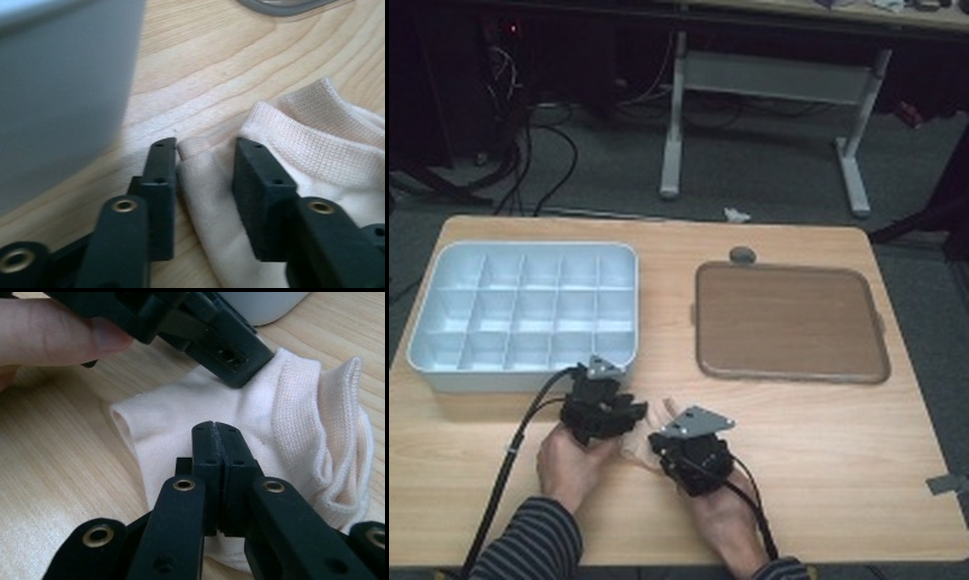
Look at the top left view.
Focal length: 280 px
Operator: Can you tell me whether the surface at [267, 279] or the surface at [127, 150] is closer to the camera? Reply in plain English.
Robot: Of the surface at [267, 279] and the surface at [127, 150], the shallower in depth is the surface at [267, 279].
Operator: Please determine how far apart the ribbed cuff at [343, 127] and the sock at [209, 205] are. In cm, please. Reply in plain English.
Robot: A string stretched from the ribbed cuff at [343, 127] to the sock at [209, 205] would measure 5.9cm.
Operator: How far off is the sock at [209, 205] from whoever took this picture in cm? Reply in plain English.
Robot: The distance from the camera to the sock at [209, 205] is 9.3cm.
